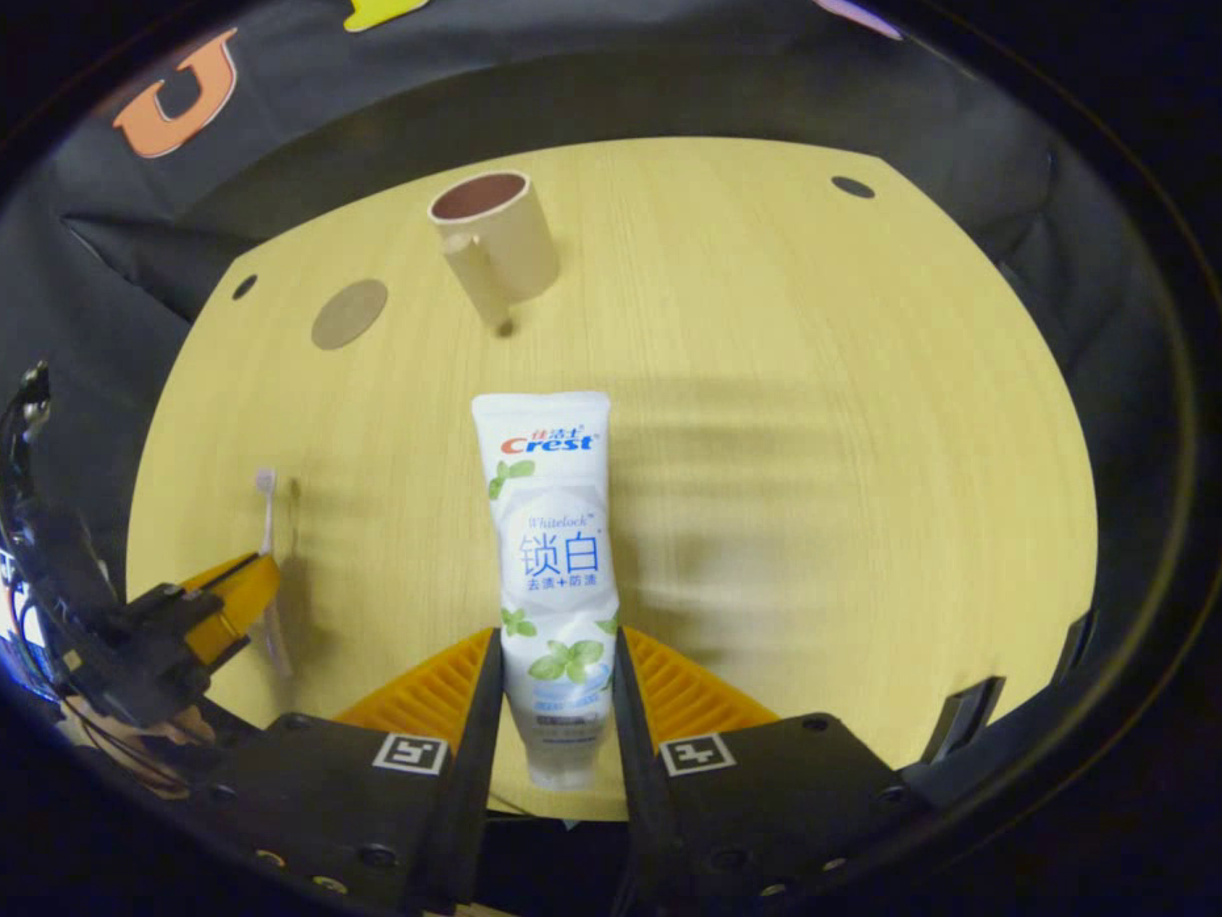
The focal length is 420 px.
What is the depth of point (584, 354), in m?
0.28
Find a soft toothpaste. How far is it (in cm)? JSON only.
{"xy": [551, 549], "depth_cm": 12.4}
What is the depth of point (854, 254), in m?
0.26
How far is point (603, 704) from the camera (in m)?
0.11
